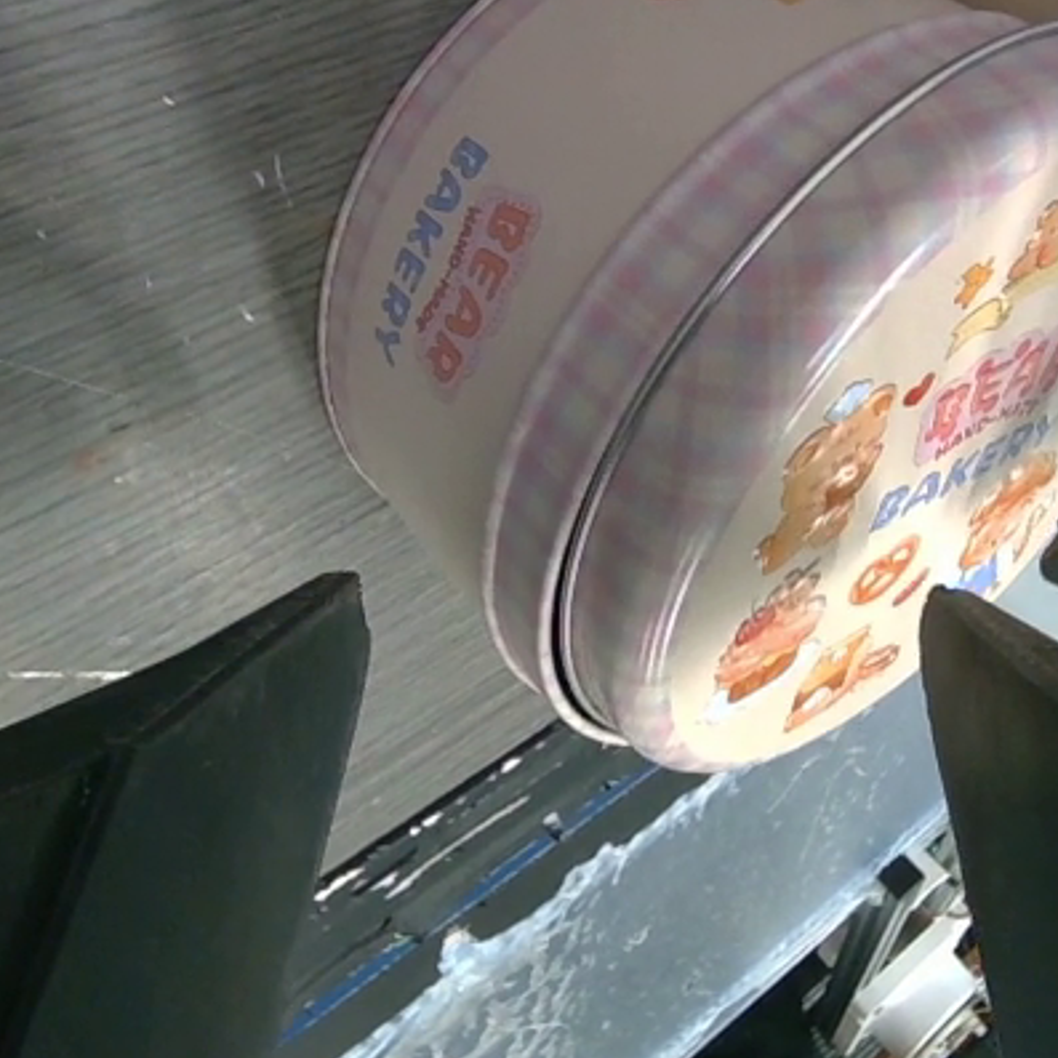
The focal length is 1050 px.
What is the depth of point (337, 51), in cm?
14.4
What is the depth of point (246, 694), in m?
0.11
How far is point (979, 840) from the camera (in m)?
0.12
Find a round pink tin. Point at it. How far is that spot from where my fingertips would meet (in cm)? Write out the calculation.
Where the fingertips would meet: pixel (641, 598), depth ≈ 14.9 cm
Round pink tin: pixel (766, 275), depth ≈ 11.8 cm
Ahead = object depth − fingertip depth = 11.8 − 14.9 = -3.1 cm
Right of the fingertips ≈ 1.5 cm
Down from the fingertips ≈ -4.0 cm
Total distance = √(ahead² + right² + down²) = √((-3.1)² + 1.5² + (-4.0)²) = 5.3 cm
